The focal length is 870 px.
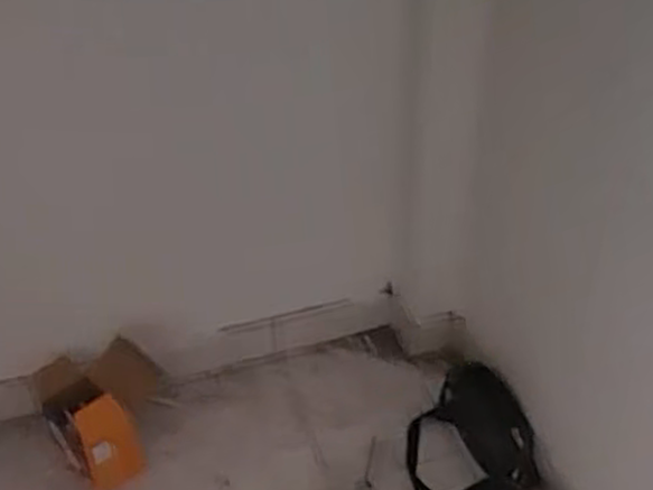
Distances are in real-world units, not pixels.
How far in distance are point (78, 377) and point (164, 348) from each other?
28.1 cm

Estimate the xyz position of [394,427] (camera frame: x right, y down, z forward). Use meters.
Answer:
(0.135, 0.359, 1.703)

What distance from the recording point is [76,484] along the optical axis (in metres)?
1.579

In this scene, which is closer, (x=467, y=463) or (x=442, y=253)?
(x=467, y=463)

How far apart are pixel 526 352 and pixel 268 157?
2.241ft

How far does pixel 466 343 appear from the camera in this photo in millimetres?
1792

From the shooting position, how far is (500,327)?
1.806 meters

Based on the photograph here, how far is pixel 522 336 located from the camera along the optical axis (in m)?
1.824

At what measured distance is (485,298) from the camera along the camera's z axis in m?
1.788

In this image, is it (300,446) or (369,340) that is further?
(369,340)

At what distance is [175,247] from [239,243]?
0.132 meters

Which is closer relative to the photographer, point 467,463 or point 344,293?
point 467,463

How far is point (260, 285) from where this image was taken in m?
1.850

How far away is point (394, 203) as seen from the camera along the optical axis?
1.751m

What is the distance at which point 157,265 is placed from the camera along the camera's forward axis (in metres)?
1.829

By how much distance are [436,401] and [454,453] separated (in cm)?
13.1

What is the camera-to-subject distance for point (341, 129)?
1642mm

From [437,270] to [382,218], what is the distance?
0.524ft

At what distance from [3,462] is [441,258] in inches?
36.49

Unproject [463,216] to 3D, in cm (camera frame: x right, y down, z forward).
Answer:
(27.3, -5.6, 174.1)

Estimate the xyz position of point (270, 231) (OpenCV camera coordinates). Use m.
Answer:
(-0.116, -0.028, 1.797)
